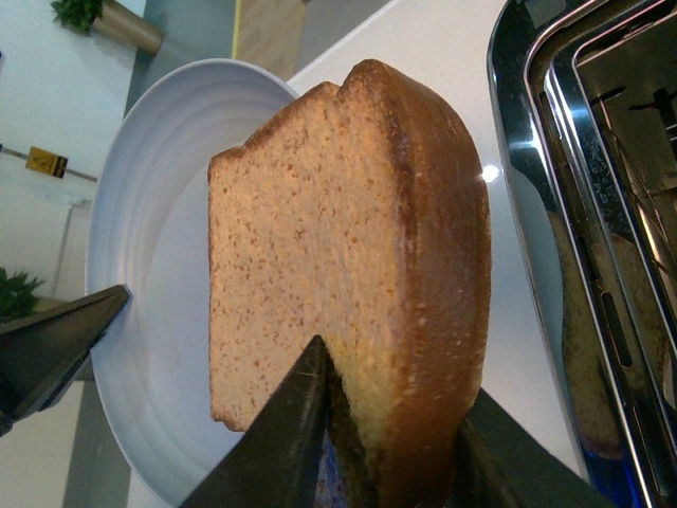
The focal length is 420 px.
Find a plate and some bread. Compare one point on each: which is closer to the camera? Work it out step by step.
Plate: at (205, 106), depth ≈ 20.1 cm
Bread: at (349, 211), depth ≈ 8.5 cm
Depths: 8.5 < 20.1
Closer to the camera: bread
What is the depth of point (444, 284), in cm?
6.8
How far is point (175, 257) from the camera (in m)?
0.244
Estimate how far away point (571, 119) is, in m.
0.146
